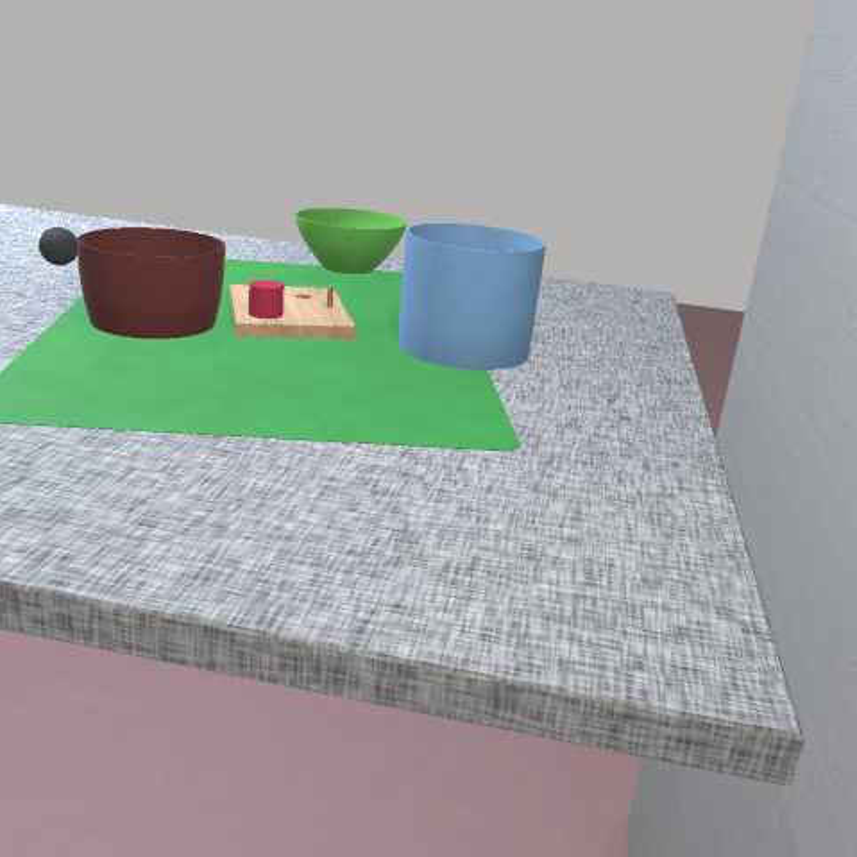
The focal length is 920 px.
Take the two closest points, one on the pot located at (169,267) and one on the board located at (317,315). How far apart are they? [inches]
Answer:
0.6 inches
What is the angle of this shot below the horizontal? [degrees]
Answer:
22°
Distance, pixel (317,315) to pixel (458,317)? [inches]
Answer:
6.4 inches
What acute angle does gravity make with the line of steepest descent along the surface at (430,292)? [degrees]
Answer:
1°
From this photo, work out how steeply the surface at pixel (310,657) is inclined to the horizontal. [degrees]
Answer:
90°
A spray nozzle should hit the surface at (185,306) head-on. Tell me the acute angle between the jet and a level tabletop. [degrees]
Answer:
8°
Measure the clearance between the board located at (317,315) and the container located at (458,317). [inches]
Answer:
1.6 inches
